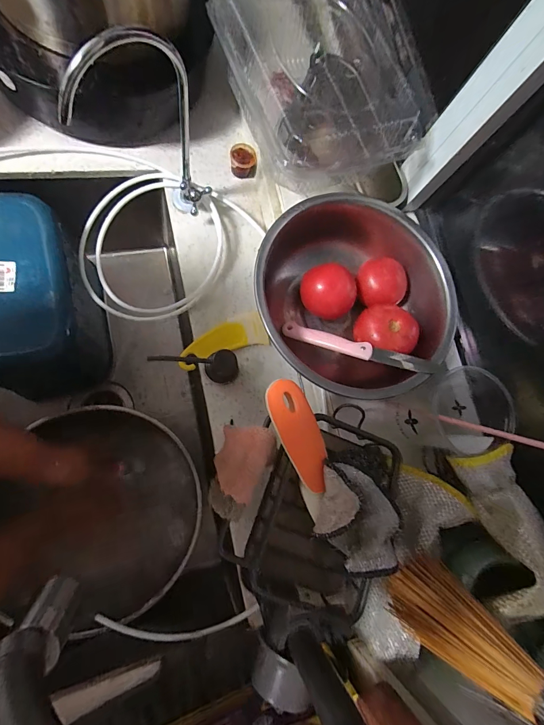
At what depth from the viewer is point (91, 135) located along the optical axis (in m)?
0.488

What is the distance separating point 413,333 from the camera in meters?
0.427

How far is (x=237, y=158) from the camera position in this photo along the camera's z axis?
510 mm

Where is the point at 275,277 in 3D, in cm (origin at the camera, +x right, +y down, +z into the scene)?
(0.4, -11.2, 45.2)

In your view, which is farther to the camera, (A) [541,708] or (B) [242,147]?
(B) [242,147]

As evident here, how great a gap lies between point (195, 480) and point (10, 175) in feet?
1.694

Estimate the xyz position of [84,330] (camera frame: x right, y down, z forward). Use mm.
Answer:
(-258, -44, 470)

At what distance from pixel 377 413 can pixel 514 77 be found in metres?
0.366

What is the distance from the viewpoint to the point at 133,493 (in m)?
0.555

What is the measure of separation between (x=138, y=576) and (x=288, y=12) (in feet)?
2.507

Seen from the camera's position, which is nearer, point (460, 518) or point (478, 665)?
point (478, 665)

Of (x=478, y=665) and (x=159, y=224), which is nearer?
(x=478, y=665)

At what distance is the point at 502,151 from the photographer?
387 mm

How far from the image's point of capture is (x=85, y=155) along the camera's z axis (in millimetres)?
484

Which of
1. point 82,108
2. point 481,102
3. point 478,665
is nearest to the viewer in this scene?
point 478,665

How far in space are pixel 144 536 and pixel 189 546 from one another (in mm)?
74

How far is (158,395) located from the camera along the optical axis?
65.5 centimetres

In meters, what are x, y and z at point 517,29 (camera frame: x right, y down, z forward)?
(0.208, -0.284, 0.290)

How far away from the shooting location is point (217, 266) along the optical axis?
50.0cm

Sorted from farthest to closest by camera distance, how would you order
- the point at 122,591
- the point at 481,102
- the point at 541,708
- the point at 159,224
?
the point at 159,224
the point at 122,591
the point at 481,102
the point at 541,708

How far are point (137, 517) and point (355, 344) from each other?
1.427 ft

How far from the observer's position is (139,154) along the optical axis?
51.0 centimetres

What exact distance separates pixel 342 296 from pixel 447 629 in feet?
1.101
